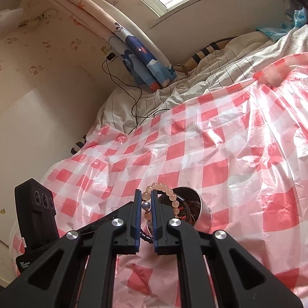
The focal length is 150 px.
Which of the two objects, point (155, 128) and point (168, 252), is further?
point (155, 128)

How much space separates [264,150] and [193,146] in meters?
0.180

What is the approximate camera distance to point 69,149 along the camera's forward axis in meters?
0.780

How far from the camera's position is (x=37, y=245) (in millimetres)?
89

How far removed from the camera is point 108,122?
72.1 cm

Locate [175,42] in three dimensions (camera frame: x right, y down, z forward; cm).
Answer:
(14.3, -69.8, 71.3)

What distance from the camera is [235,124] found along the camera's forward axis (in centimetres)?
30.0

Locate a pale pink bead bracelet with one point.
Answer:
(164, 190)

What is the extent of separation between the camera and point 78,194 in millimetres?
414

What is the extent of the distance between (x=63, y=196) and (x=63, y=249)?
0.449 meters

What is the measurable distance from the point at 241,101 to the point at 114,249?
1.421 ft

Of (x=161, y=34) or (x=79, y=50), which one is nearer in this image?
(x=161, y=34)

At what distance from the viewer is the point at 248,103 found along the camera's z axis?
1.004 ft

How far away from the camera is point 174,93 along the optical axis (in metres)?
0.658

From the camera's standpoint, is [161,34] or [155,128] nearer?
[155,128]

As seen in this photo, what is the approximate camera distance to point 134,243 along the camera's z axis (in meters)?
0.064

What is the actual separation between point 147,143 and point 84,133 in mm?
579

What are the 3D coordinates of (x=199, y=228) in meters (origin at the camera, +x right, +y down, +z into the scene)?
(0.064, 0.101, 0.175)
